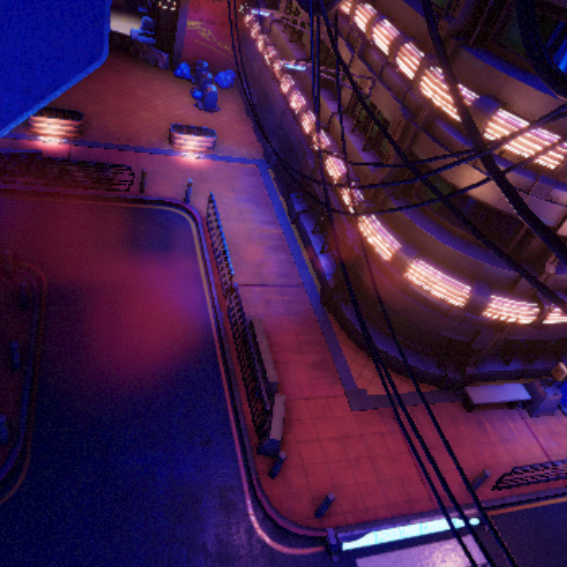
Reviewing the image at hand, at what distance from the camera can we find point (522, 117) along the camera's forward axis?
12020 mm

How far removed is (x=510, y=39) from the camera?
12436 mm

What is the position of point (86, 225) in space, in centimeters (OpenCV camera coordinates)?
(-740, -227, 1968)

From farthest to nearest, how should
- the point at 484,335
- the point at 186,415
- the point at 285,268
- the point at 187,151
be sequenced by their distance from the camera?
the point at 187,151 → the point at 285,268 → the point at 484,335 → the point at 186,415

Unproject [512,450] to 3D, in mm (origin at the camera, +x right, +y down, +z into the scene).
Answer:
(7440, 5368, 16990)

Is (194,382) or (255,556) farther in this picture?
(194,382)

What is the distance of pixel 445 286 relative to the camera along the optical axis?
48.2ft

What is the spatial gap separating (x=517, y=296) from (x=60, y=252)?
1501 centimetres

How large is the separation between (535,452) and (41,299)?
16683 mm

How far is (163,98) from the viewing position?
28.5 metres

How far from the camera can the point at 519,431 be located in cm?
1766

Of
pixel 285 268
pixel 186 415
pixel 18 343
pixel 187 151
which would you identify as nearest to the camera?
pixel 18 343

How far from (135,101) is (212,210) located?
9690 millimetres

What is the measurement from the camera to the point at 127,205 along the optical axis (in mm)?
21159

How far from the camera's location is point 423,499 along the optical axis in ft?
48.8

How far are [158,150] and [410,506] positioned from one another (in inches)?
726

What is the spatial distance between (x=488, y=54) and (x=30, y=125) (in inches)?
750

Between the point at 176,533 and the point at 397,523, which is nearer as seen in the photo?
the point at 176,533

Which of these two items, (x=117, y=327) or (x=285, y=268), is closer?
(x=117, y=327)

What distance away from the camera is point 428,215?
15365 mm

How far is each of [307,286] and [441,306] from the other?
18.7 feet

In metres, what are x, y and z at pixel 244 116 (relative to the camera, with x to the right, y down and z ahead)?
(-2.22, -9.74, 29.61)

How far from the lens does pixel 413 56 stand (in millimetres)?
13848
